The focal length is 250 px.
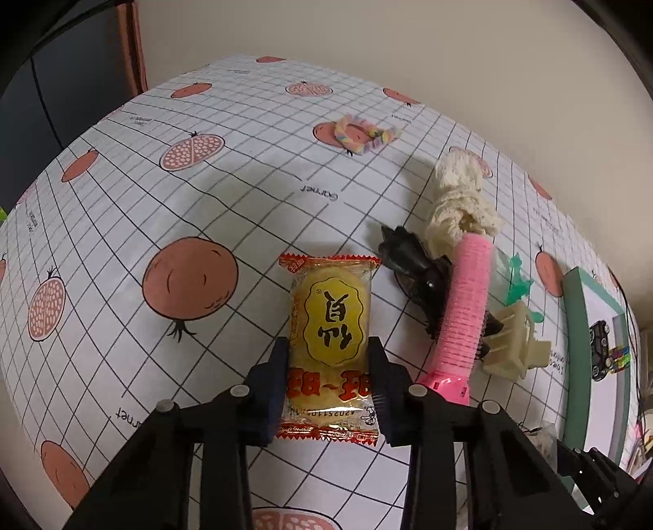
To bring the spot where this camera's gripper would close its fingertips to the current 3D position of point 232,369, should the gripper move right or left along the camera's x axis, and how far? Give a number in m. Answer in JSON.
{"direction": "left", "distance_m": 0.052}

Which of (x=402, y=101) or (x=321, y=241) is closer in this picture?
(x=321, y=241)

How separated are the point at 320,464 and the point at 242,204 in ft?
0.609

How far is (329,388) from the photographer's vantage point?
10.3 centimetres

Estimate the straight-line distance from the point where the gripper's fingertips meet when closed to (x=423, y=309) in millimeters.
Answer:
67

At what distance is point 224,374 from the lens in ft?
0.417

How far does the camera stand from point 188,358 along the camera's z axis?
0.127m

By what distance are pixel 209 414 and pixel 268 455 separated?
0.072m

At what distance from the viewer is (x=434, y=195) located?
0.186m

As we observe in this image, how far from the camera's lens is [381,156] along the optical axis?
0.234 meters

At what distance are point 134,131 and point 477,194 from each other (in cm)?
40.3

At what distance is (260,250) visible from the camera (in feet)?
0.541

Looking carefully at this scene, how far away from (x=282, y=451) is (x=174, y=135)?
321 mm

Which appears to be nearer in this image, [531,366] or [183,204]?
[531,366]

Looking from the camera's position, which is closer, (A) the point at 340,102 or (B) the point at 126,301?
(B) the point at 126,301

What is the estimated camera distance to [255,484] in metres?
0.101

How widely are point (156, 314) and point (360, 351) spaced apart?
0.128 meters

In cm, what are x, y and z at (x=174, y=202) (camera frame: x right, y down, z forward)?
(-12.5, -6.5, 17.4)

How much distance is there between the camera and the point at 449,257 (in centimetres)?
16.3

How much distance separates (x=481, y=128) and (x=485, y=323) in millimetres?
377

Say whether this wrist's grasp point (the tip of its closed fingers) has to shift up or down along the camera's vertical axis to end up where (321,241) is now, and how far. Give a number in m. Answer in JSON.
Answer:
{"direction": "up", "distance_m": 0.062}

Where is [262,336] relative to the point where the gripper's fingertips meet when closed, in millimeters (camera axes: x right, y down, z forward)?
(-36, -2, 10)

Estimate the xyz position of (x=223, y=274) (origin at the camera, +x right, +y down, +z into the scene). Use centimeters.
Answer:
(-6.6, -0.3, 15.3)

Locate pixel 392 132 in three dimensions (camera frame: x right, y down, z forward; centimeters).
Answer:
(6.7, -14.6, 21.0)

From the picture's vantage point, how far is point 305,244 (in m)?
0.172

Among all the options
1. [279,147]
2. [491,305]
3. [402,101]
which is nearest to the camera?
[491,305]

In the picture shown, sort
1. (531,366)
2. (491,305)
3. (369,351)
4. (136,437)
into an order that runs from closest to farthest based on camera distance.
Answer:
(136,437)
(369,351)
(531,366)
(491,305)
